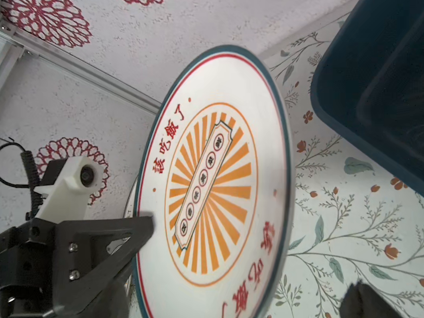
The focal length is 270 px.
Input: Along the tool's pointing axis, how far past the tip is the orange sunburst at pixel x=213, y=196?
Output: 0.074 meters
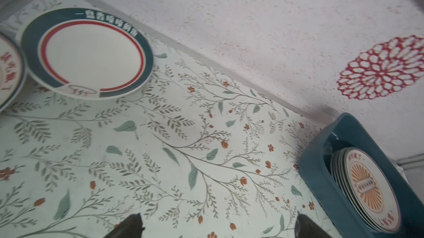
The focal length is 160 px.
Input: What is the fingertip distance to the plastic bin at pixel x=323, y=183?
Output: 0.305 meters
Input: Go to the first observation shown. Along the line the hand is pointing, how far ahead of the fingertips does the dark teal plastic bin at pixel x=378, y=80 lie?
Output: 0.220 meters
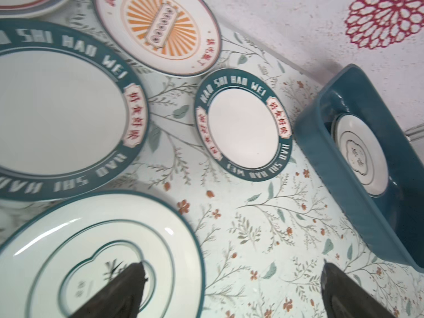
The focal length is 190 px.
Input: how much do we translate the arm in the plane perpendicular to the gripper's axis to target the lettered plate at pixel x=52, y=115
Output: left by 0.187 meters and up by 0.044 meters
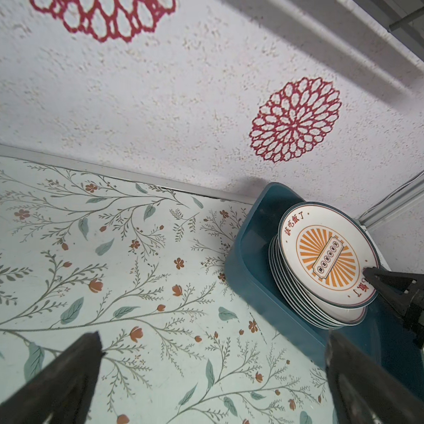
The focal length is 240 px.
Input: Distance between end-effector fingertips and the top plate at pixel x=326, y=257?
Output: 0.378 meters
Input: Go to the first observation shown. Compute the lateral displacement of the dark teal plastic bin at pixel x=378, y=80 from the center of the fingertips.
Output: right by 0.150 meters
